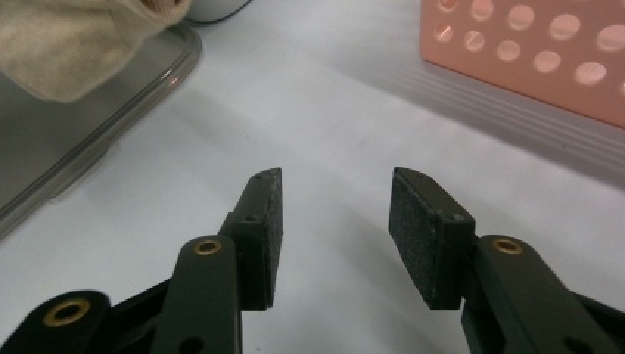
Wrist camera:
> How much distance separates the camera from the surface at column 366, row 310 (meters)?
Estimated at 0.116m.
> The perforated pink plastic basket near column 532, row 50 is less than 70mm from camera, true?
No.
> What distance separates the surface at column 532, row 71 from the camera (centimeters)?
About 13.5cm from the camera.
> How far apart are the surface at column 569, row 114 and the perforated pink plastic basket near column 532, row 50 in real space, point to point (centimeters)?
They're about 3.5cm apart.
